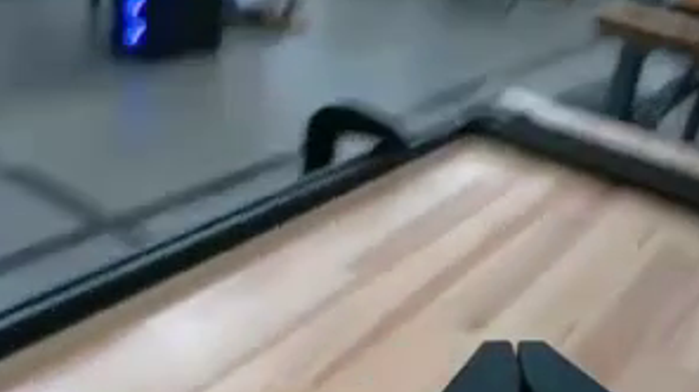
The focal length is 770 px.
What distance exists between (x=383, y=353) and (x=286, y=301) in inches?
3.08

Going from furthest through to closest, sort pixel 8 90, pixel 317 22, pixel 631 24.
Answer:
pixel 317 22 > pixel 8 90 > pixel 631 24

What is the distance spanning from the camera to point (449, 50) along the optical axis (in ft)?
14.185

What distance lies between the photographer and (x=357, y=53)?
13.684 feet

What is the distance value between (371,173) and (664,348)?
0.995ft

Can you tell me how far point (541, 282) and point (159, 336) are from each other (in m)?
0.273

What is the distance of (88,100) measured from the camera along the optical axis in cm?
312.6

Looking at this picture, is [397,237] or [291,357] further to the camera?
[397,237]

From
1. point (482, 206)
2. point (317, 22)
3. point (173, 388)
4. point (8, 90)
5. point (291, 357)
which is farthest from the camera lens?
point (317, 22)

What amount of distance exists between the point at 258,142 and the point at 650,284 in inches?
96.20

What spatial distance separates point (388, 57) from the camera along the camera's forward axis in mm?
4147

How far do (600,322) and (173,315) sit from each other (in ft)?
0.934

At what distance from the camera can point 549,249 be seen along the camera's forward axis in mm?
607

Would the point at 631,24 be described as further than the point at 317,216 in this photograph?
Yes

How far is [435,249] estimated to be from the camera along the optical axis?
587 millimetres

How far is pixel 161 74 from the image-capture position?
350.7 cm

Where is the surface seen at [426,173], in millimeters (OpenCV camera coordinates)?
(74, -21, 722)

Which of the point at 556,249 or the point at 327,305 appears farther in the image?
the point at 556,249

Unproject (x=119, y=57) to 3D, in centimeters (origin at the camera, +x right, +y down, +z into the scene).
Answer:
(-100.5, -60.8, 362.7)

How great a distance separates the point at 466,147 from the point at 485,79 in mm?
3276

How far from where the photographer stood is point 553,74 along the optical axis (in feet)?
13.890

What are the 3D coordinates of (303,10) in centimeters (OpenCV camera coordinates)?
(-25.0, -108.6, 468.1)

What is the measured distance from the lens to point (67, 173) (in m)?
2.518
